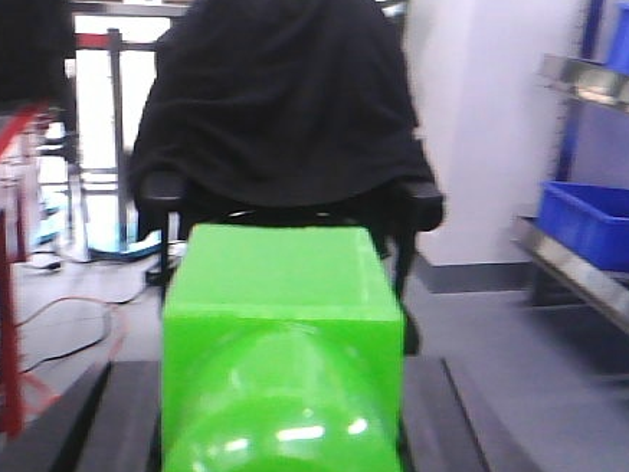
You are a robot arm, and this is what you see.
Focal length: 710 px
<question>Depth-wise, which is further back, the green block at (282, 307) or the spot at pixel (29, 128)?
[a] the spot at pixel (29, 128) [b] the green block at (282, 307)</question>
<answer>a</answer>
<question>Taking the spot at pixel (209, 464) as the closer one, how much farther is the spot at pixel (400, 71)?
[a] 320.2 cm [b] 78.2 cm [c] 158.3 cm</question>
<answer>c</answer>
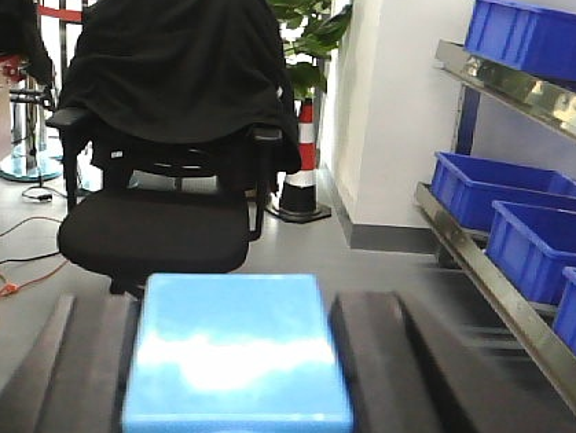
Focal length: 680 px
<question>Depth-wise, which is further back, the spot at pixel (474, 168) or the light blue block at (238, 366)?
[a] the light blue block at (238, 366) [b] the spot at pixel (474, 168)</question>
<answer>b</answer>
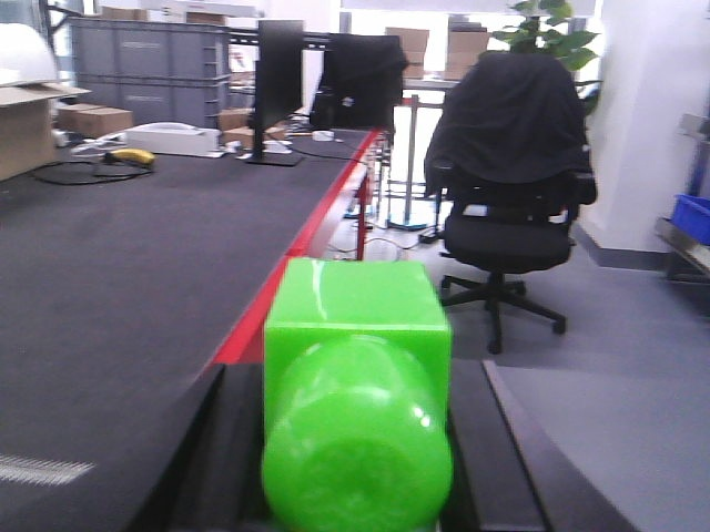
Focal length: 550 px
<question>Depth-wise, which is further back, the monitor at (277, 90) or the green block at (357, 333)?
[a] the green block [b] the monitor</question>
<answer>b</answer>
